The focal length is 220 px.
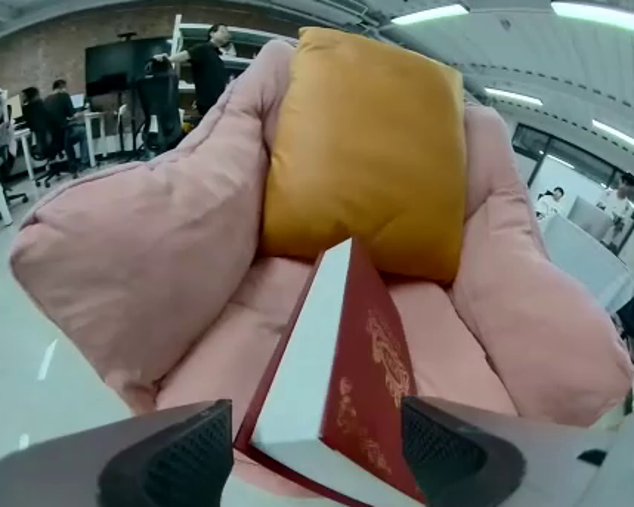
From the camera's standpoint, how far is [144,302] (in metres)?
0.132

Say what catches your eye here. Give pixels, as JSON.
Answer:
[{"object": "gold emblem", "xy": [386, 354]}]

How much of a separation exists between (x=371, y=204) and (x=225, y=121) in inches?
10.42

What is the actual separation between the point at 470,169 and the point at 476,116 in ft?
0.618

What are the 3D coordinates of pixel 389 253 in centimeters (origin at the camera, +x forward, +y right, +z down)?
(35.1, 11.6, -0.2)

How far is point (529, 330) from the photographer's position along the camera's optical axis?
208mm

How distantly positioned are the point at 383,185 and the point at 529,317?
0.278 metres

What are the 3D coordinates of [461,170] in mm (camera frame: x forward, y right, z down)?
(363, 260, -160)

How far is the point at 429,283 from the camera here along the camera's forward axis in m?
0.390

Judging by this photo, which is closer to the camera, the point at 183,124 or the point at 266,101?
the point at 266,101

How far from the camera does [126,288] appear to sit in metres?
0.123

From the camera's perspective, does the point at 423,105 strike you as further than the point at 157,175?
Yes

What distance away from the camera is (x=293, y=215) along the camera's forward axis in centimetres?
32.8

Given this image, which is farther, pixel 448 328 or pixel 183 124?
pixel 183 124

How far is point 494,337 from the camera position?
0.822ft

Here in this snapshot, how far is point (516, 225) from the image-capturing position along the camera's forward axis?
1.053ft

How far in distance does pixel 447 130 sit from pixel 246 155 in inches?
13.62

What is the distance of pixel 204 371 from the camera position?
16.1 centimetres
